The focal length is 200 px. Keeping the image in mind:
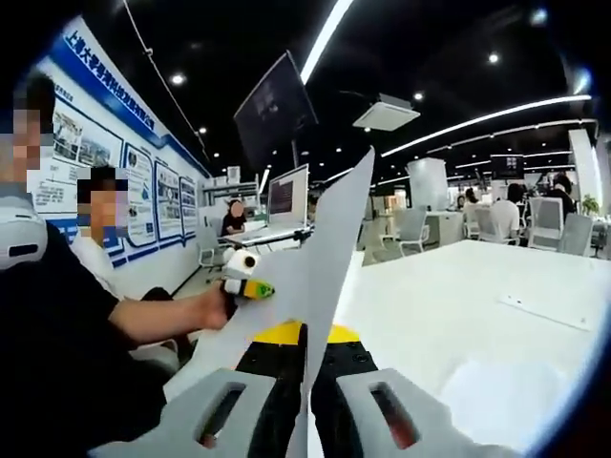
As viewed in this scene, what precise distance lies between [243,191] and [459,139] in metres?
6.171

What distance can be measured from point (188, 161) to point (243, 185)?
1506 mm

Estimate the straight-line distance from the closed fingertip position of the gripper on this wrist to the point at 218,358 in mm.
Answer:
229

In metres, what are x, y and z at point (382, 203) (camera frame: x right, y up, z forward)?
(2.031, 0.738, 5.048)

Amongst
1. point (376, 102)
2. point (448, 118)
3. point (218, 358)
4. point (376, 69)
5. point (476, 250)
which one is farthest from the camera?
point (448, 118)

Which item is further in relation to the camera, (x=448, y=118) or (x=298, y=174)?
(x=448, y=118)

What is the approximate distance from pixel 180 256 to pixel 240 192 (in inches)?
108.61

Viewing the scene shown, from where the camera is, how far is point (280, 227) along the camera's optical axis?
2.684 feet

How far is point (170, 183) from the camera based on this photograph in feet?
8.273

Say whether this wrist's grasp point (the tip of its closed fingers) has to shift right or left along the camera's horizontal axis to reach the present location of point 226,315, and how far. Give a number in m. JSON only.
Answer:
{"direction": "left", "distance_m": 0.155}

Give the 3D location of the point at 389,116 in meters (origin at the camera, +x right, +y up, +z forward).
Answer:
(1.396, 1.928, 2.775)

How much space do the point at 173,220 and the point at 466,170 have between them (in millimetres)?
7711

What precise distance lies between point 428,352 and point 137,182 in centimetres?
251.0

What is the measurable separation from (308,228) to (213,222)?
12.882 feet

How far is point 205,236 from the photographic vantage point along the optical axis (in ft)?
9.433

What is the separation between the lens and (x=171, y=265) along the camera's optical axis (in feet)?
7.761

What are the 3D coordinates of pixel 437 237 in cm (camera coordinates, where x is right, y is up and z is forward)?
(250.9, -10.8, 324.0)

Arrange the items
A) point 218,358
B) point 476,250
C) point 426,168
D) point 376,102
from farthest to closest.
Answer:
point 426,168 > point 376,102 > point 476,250 > point 218,358

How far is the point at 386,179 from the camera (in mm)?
5272

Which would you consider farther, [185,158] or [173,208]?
[185,158]

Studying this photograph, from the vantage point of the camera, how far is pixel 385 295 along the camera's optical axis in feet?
1.383

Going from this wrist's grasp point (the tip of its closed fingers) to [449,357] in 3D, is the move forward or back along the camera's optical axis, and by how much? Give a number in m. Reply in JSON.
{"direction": "forward", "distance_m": 0.050}

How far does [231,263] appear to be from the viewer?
331 millimetres

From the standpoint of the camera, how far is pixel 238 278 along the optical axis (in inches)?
12.85

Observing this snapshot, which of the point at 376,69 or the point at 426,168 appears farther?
the point at 426,168

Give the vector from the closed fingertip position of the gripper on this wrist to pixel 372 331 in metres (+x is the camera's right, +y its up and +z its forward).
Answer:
(0.100, -0.111, 0.164)

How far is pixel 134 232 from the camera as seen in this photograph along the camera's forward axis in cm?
147.9
